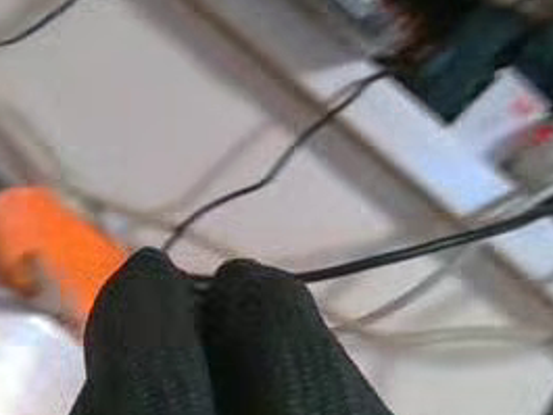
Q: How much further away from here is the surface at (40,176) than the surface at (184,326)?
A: 0.452 m
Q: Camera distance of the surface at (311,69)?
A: 0.528 m
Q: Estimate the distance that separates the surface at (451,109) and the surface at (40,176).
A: 0.278 m
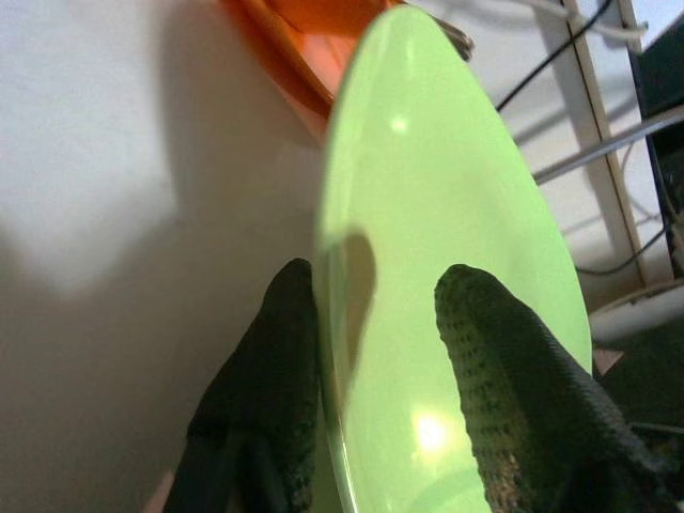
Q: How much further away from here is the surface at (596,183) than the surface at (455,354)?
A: 0.507 m
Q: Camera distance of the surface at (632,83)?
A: 0.459 m
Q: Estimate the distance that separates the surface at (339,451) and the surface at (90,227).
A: 0.073 m
